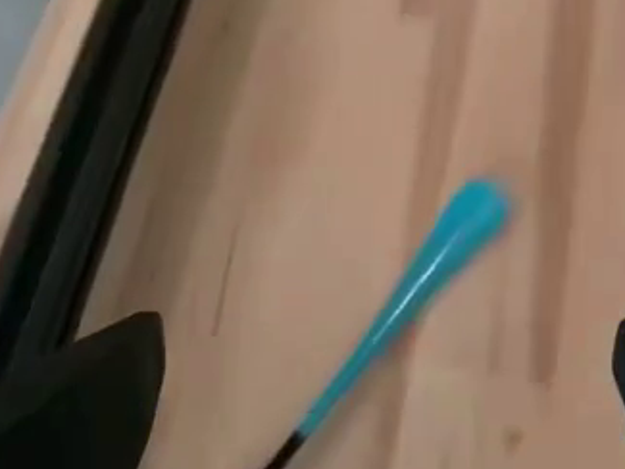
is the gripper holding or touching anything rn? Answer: no, nothing
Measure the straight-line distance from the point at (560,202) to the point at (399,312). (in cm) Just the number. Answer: 7
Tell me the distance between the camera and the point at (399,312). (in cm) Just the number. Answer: 20
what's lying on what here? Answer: blue and black tapered object on the wooden surface
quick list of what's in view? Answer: tapered blue and black object, wooden surface, black strip, black gripper fingers
